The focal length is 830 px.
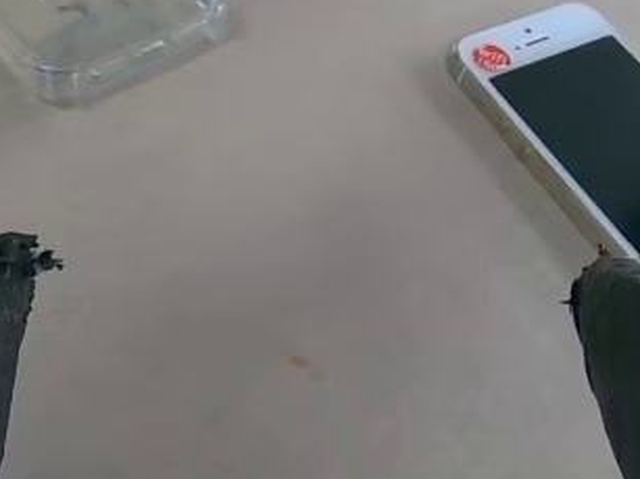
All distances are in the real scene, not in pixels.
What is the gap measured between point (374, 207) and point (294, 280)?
0.031 m

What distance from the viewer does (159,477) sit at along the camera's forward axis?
157 mm

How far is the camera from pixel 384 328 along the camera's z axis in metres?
0.191

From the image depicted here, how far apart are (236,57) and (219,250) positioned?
0.209ft

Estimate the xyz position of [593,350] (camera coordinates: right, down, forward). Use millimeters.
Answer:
(32, 13, 103)

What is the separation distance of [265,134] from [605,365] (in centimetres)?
13.2

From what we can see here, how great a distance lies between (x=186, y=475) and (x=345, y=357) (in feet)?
0.147

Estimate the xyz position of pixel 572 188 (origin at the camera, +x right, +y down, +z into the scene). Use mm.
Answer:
(65, -13, 223)

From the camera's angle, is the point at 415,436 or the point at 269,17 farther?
the point at 269,17

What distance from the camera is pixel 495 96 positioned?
0.769 feet

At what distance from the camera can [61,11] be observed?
221 mm

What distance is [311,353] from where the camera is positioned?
18.3 cm

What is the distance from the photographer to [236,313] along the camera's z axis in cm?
18.3

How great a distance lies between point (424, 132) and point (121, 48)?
0.085 meters

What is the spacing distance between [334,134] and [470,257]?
0.156 ft

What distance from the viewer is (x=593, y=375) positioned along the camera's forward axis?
104 mm

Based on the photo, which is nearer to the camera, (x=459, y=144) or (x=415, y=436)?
(x=415, y=436)

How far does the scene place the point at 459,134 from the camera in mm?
230

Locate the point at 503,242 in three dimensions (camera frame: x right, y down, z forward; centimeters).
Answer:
(4.5, 0.1, 21.2)

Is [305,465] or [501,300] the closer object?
[305,465]

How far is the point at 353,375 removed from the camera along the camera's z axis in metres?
0.182
